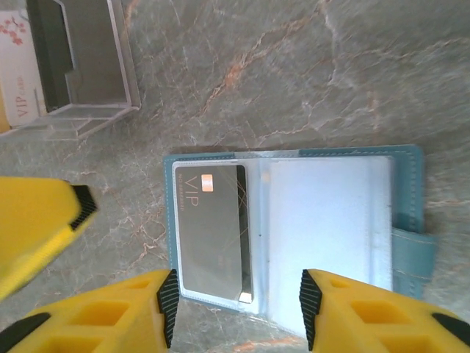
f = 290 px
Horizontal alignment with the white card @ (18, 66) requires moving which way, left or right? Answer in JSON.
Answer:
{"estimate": "left"}
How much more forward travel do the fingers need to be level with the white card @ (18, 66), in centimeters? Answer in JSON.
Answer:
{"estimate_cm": 16.5}
